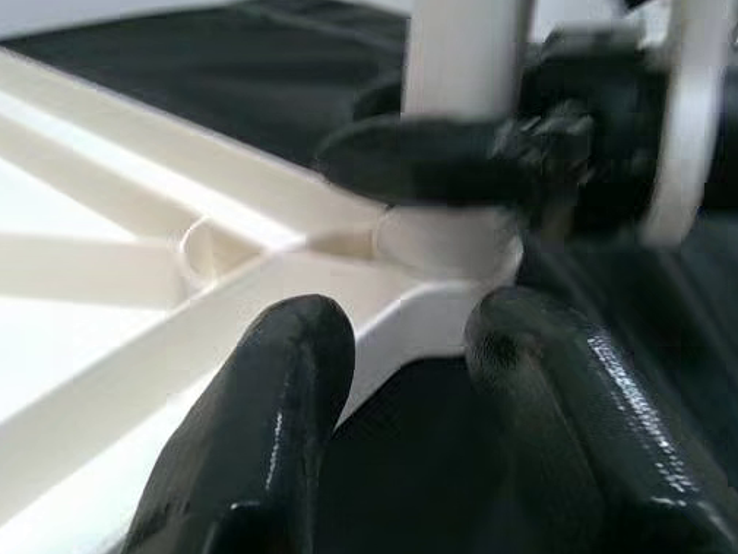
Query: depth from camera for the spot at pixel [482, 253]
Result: 7.8 in
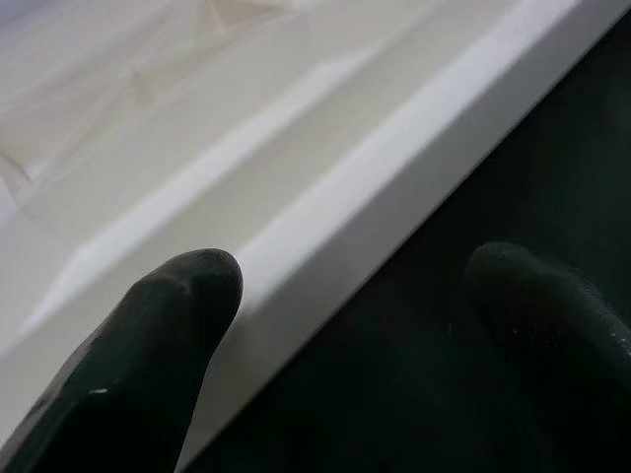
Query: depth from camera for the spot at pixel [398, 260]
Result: 5.5 in
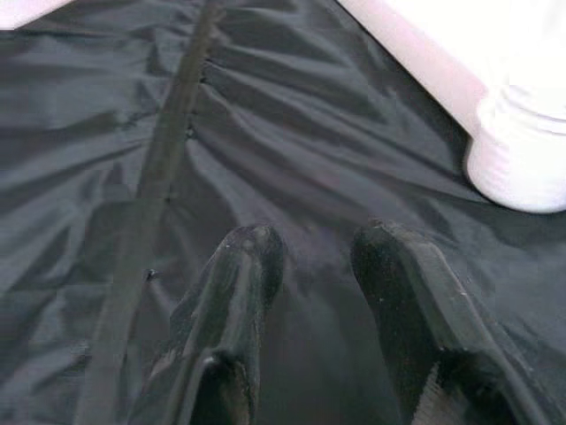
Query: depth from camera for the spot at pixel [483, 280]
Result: 5.9 in
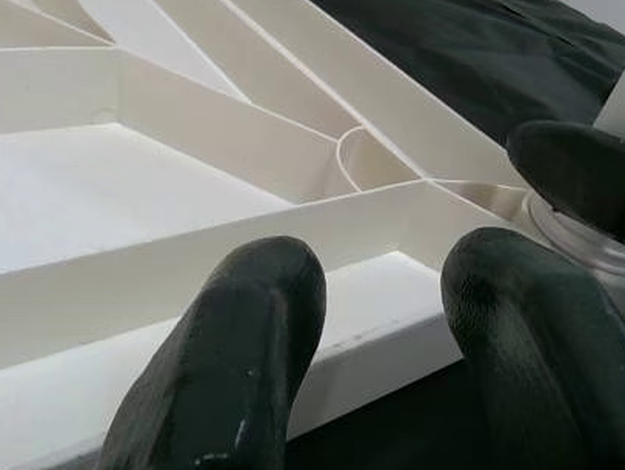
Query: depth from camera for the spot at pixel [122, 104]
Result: 9.9 in
